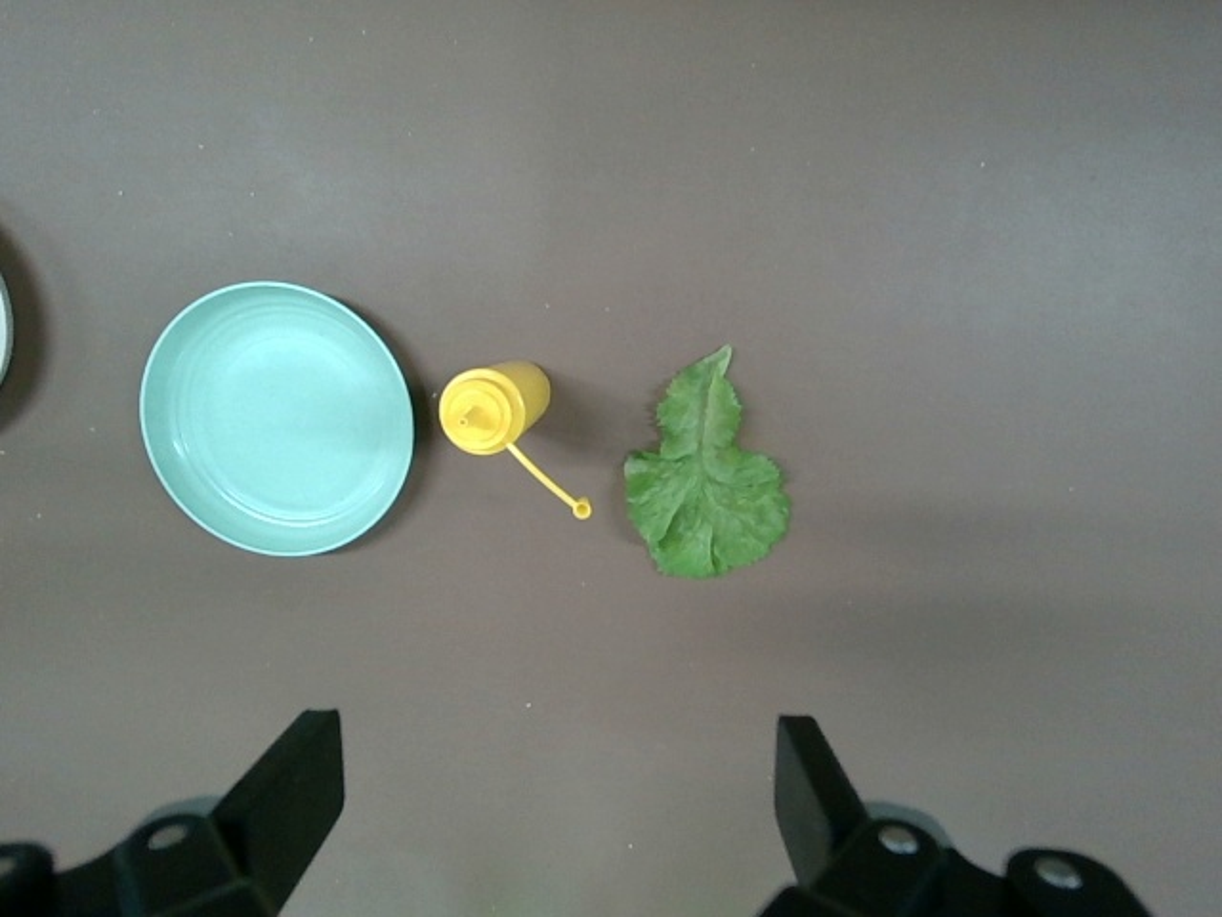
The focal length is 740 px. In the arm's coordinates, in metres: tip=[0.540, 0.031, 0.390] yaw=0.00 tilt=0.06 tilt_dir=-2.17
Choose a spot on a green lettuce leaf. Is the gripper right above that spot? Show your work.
Green lettuce leaf: pixel (707, 497)
Going straight down, the gripper lands at: (612, 456)
Gap right in the picture ≈ 0.069 m
Gap up in the picture ≈ -0.030 m
Picture right, in the arm's axes = (cos(yaw), sin(yaw)) = (cos(0.00), sin(0.00)) = (1.000, 0.000)
Picture up, in the arm's axes = (-sin(yaw), cos(yaw)) = (0.000, 1.000)
Move = gap right · picture right + gap up · picture up = 0.069 · (1.000, 0.000) + (-0.030) · (0.000, 1.000) = (0.069, -0.030) m
Target = tip + move = (0.540, 0.031) + (0.069, -0.030) = (0.609, 0.001) m
Distance to move = √(0.069² + (-0.030)²) = 0.075 m
Lined up (within 0.02 m)? 0.075 ≥ 0.02, so no
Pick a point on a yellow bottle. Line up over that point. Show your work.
Yellow bottle: pixel (489, 402)
Going straight down, the gripper lands at: (612, 456)
Gap right in the picture ≈ -0.061 m
Gap up in the picture ≈ 0.054 m
Picture right, in the arm's axes = (cos(yaw), sin(yaw)) = (cos(0.00), sin(0.00)) = (1.000, 0.000)
Picture up, in the arm's axes = (-sin(yaw), cos(yaw)) = (0.000, 1.000)
Move = gap right · picture right + gap up · picture up = -0.061 · (1.000, 0.000) + 0.054 · (0.000, 1.000) = (-0.061, 0.054) m
Target = tip + move = (0.540, 0.031) + (-0.061, 0.054) = (0.479, 0.085) m
Distance to move = √((-0.061)² + 0.054²) = 0.081 m
Lined up already (within 0.02 m)? 0.081 ≥ 0.02, so no
